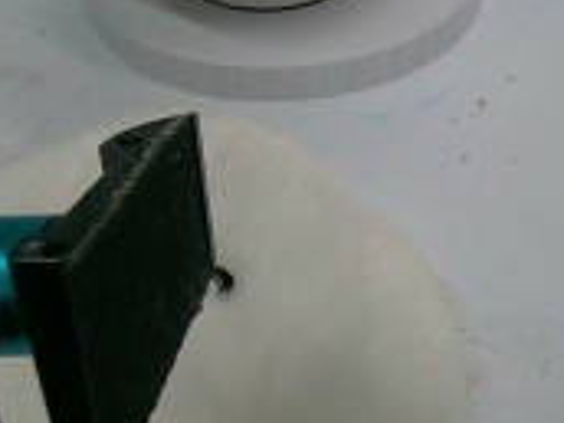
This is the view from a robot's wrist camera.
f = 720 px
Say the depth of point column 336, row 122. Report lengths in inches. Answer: 9.9 in.
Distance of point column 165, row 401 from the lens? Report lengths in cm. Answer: 18.6 cm.
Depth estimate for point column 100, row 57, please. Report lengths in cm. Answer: 28.7 cm.
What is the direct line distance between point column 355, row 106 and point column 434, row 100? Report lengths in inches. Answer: 1.1 in.
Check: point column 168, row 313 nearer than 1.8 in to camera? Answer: No.
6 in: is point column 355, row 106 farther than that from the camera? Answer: Yes.
